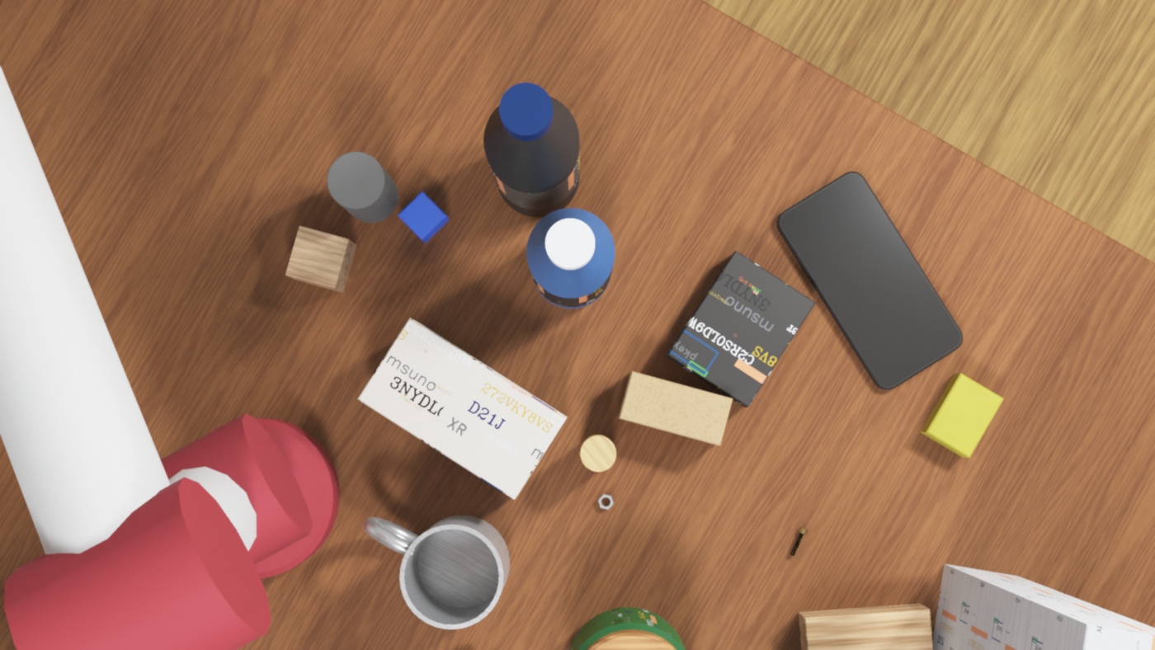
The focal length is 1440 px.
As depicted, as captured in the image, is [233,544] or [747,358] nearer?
[233,544]

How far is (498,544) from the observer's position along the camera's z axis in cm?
97.2

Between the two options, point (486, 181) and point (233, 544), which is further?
point (486, 181)

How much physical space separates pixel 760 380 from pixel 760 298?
5.7 cm

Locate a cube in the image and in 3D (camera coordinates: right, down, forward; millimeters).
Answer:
(321,259), at (-177, -45, 997)

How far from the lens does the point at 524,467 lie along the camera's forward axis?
0.947 meters

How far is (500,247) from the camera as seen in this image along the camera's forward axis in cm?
103.3

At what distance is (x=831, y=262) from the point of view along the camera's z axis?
3.358 feet

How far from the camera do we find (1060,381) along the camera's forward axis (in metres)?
1.027

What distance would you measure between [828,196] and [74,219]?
540 mm

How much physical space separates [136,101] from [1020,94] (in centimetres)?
123.5

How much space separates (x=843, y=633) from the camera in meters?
0.987

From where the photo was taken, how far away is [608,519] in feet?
3.351

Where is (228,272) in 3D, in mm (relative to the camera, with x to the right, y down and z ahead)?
(-250, -38, 1032)

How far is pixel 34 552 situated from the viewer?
1021 mm

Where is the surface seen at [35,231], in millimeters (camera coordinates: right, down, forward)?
(-268, -46, 713)

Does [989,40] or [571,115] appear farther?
[989,40]

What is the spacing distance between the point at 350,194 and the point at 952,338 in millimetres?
432

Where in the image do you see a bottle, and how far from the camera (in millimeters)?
[533,151], 851 millimeters
